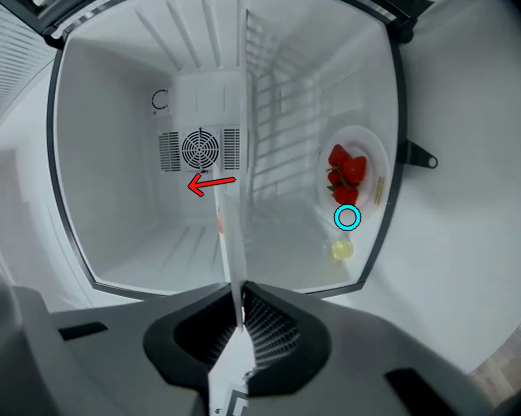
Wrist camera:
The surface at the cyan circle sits 224 millimetres from the camera.
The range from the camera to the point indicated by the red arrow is 318 millimetres.
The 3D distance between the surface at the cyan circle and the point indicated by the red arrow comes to 319 millimetres.
